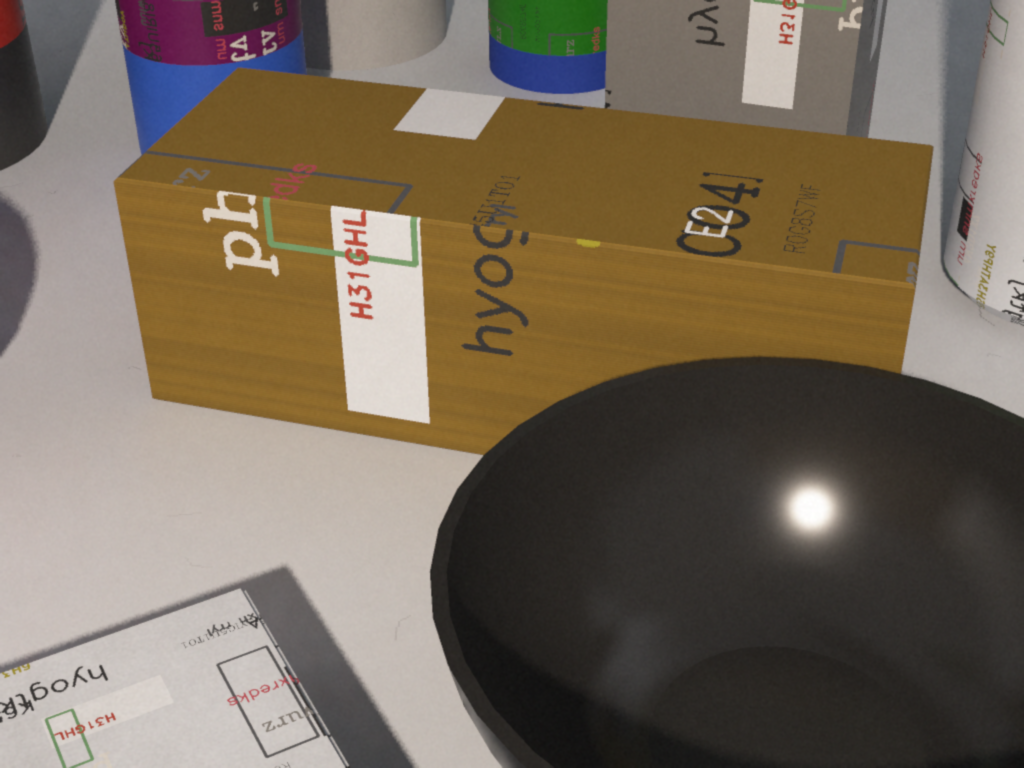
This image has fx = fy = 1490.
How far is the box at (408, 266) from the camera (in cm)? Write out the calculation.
Actual span ≈ 18.7 cm
Endpoints: (123, 234), (909, 322)
Span in pixels = √((909 − 123)² + (322 − 234)²) = 791 px
Distance from the camera = focal length × actual span ÷ span in pixels = 1490 × 18.7 ÷ 791 = 35.2 cm
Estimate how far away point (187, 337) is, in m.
0.378
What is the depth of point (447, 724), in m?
0.300
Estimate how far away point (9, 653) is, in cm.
31.8
